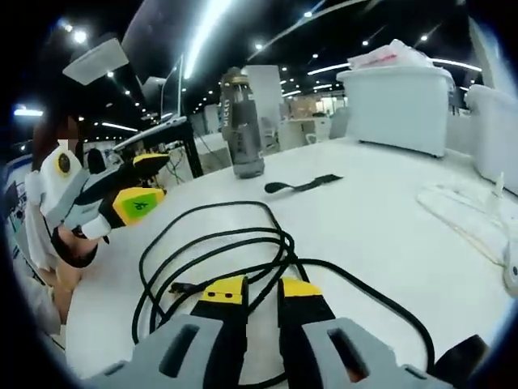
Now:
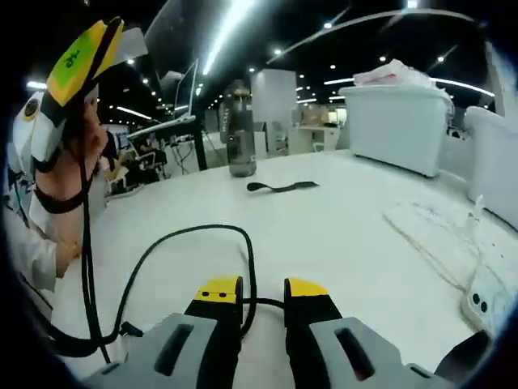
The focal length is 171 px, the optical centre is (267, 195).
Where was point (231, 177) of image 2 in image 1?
[237, 180]
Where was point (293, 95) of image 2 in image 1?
[278, 88]
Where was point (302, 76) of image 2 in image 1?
[284, 69]
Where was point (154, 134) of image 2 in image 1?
[143, 143]
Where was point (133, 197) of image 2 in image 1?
hidden
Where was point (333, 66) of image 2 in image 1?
[315, 56]
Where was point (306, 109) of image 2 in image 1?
[292, 102]
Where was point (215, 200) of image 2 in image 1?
[228, 209]
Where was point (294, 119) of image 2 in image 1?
[282, 113]
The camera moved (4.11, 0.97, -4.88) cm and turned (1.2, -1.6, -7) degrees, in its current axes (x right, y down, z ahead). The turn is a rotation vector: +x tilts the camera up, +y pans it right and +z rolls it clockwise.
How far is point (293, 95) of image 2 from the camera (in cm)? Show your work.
Match in image 1: (278, 88)
Lens distortion: too large to triangulate
Estimated depth ≈ 446.0 cm
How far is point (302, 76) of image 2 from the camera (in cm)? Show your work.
Match in image 1: (284, 69)
Lens distortion: too large to triangulate
Estimated depth ≈ 456.4 cm
